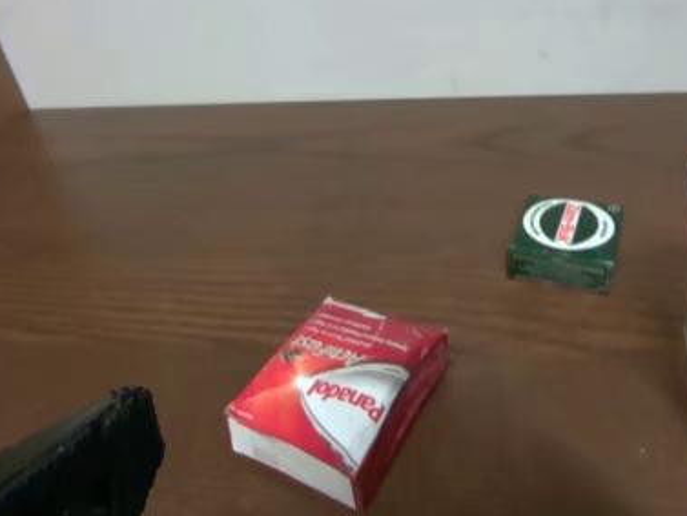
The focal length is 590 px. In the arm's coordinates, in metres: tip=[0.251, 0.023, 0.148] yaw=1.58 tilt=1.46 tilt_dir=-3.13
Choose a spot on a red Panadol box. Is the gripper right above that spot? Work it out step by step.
Red Panadol box: at (339, 418)
Spot straight below the gripper: below the picture
Gap right in the picture ≈ -0.042 m
Gap up in the picture ≈ 0.099 m
Picture right, in the arm's axes = (cos(yaw), sin(yaw)) = (cos(1.58), sin(1.58)) = (-0.009, 1.000)
Picture up, in the arm's axes = (-sin(yaw), cos(yaw)) = (-1.000, -0.009)
Move = gap right × picture right + gap up × picture up = -0.042 × (-0.009, 1.000) + 0.099 × (-1.000, -0.009) = (-0.099, -0.043) m
Target = tip + move = (0.251, 0.023) + (-0.099, -0.043) = (0.152, -0.020) m
Distance to move = √((-0.099)² + (-0.043)²) = 0.108 m
Lined up (within 0.02 m)? 0.108 ≥ 0.02, so no
